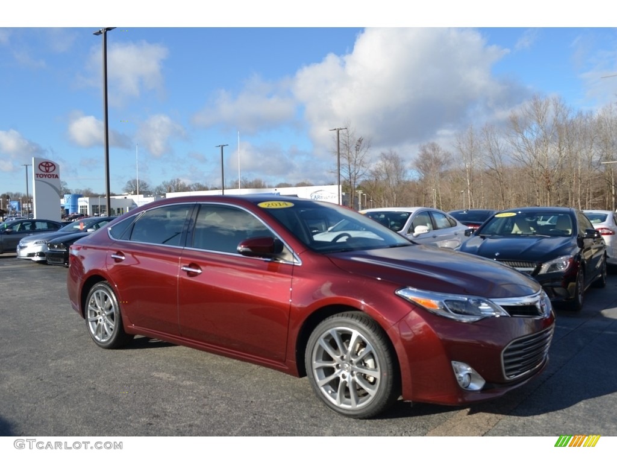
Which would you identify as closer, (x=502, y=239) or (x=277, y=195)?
(x=277, y=195)

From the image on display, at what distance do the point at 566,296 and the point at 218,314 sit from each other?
15.7 feet

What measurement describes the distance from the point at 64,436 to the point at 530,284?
3.41 metres

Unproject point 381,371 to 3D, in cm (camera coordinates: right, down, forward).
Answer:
(47, 90, 333)

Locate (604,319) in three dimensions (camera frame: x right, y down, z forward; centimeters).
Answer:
(376, 112, 652)

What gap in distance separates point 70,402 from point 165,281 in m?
1.21

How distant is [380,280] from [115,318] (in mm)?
2987

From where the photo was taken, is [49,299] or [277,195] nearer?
[277,195]

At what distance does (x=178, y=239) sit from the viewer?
4711mm

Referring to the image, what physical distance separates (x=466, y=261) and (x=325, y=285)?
1.20 m

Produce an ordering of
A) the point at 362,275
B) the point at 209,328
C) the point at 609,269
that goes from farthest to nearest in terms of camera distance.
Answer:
the point at 609,269 > the point at 209,328 > the point at 362,275

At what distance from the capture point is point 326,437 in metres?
3.22

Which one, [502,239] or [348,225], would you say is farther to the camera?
[502,239]

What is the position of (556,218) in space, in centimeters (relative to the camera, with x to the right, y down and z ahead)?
(399, -21, 827)

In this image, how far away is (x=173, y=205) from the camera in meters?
4.99

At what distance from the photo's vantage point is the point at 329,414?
11.7 ft

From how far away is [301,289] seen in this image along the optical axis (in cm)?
370

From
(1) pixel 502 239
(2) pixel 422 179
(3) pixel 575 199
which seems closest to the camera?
(1) pixel 502 239

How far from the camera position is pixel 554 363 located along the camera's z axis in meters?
4.64

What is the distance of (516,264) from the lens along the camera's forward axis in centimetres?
683

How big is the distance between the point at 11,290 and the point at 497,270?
29.4 feet

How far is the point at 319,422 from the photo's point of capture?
3451 mm

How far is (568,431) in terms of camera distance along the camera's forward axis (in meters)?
3.27
